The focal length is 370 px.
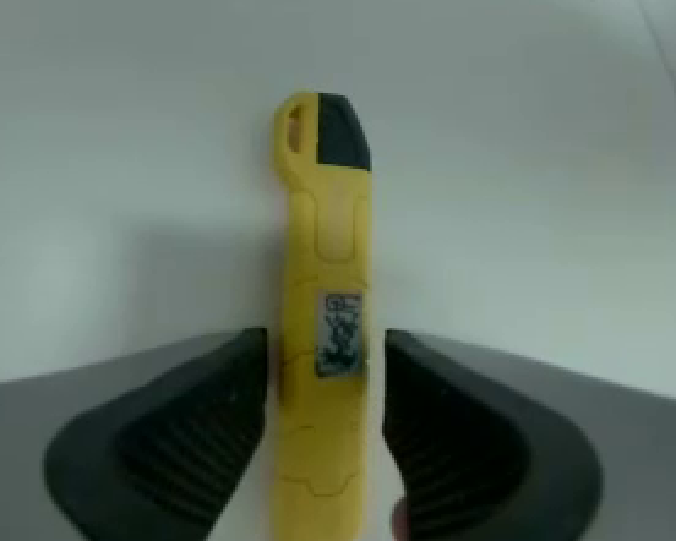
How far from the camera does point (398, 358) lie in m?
0.105

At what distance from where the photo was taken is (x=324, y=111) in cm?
11.3

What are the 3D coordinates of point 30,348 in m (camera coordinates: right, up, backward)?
(-0.098, -0.032, -0.104)

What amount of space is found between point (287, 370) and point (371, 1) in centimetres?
17.3

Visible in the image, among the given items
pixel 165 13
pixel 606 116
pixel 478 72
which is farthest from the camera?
pixel 606 116

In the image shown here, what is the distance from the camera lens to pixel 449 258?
0.506ft

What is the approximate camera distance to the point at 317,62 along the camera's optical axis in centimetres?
14.1

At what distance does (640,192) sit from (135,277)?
0.945ft

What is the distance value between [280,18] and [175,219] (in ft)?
0.332

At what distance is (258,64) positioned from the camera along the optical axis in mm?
133

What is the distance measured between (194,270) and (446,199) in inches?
4.17

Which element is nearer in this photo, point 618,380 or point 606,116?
point 618,380

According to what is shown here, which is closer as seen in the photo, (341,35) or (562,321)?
(341,35)

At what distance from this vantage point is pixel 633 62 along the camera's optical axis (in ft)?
0.768

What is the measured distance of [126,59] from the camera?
4.54 inches

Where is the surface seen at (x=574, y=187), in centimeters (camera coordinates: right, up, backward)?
(13.2, 3.9, -18.5)

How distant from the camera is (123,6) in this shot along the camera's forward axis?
11.4 centimetres

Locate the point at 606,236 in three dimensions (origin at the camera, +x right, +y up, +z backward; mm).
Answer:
(153, 11, -190)

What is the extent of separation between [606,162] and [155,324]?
0.254 meters

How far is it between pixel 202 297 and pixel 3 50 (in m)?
0.130

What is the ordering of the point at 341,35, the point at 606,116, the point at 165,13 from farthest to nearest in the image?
the point at 606,116, the point at 341,35, the point at 165,13

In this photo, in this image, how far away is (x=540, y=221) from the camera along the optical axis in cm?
17.3

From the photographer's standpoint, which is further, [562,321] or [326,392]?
[562,321]
